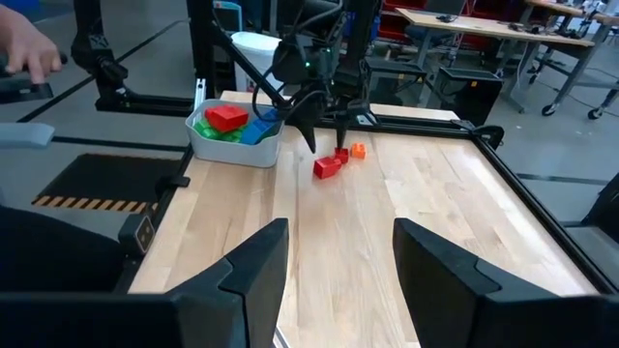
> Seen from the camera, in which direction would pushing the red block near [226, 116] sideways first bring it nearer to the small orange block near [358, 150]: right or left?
right
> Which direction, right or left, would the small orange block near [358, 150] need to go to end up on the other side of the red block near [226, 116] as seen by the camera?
left
